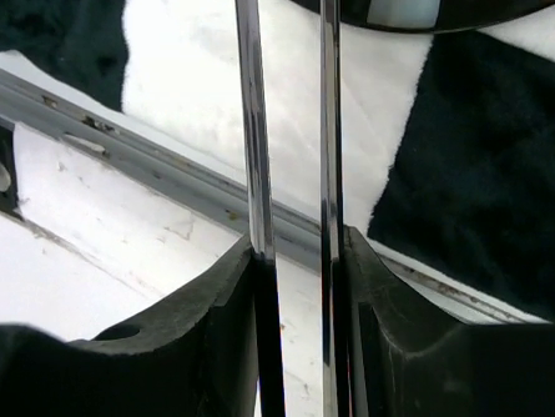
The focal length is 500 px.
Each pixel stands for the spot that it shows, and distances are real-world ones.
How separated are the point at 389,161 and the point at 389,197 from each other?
0.019 metres

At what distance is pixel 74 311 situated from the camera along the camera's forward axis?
0.470 meters

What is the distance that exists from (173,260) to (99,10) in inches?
6.57

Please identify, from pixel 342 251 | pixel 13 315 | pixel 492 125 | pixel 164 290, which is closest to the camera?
pixel 342 251

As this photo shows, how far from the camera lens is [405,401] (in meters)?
0.052

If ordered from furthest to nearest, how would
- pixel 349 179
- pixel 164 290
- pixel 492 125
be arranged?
pixel 164 290 > pixel 349 179 > pixel 492 125

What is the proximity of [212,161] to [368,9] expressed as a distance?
0.139 metres

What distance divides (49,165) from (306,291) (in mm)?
218

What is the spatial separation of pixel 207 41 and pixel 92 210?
183 millimetres

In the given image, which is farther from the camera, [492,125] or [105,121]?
[105,121]

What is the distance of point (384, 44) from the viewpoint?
0.199 metres

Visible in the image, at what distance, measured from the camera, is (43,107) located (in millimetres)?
358

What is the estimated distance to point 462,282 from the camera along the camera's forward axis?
0.759 feet

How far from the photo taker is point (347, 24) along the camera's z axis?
188mm

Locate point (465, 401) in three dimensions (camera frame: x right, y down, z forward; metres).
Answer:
(0.013, 0.013, 0.034)

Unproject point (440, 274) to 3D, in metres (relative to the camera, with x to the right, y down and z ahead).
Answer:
(0.083, 0.033, 0.245)

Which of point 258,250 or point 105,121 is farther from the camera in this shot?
point 105,121

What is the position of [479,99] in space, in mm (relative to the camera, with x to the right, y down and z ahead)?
(82, -44, 192)

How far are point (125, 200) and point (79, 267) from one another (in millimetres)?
120

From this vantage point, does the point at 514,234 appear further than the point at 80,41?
No

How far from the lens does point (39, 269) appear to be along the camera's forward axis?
0.474m

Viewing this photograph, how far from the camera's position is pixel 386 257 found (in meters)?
0.257

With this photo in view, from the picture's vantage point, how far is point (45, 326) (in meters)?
0.510
